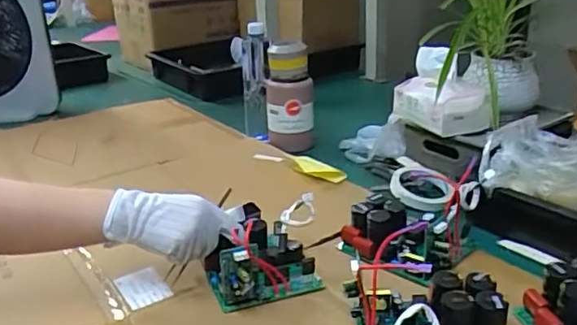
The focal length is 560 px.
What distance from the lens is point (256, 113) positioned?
1.205m

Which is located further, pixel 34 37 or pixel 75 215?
pixel 34 37

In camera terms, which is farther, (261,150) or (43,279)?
(261,150)

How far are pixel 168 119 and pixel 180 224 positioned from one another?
73.9cm

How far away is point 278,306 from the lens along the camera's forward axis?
0.619 meters

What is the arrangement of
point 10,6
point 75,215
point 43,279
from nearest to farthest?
point 75,215, point 43,279, point 10,6

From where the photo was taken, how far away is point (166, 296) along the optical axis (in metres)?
0.647

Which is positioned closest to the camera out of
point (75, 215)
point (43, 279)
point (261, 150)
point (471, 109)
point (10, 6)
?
point (75, 215)

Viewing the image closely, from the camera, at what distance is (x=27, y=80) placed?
1365mm

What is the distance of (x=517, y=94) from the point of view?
94.5cm

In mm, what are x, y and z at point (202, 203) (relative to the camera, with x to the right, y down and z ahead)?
(-99, 47, 647)

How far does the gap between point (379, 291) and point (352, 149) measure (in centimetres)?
49.3

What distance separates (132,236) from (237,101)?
0.827 metres

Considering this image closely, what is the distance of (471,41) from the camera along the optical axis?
3.128ft

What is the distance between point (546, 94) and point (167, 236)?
714 mm

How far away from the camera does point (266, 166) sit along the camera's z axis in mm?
1013

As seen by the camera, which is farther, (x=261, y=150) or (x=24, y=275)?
(x=261, y=150)

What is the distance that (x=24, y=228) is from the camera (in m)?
0.561

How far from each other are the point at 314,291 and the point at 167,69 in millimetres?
1171

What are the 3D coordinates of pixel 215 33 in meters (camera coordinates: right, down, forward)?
(-0.240, -0.425, 1.839)

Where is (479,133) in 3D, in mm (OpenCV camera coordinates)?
(299, -45, 886)

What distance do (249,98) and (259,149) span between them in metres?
0.151

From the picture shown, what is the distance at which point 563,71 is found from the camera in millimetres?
957
